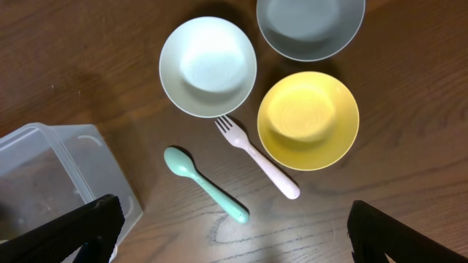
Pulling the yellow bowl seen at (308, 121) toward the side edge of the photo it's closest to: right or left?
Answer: right
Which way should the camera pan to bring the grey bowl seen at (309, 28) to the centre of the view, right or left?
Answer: right
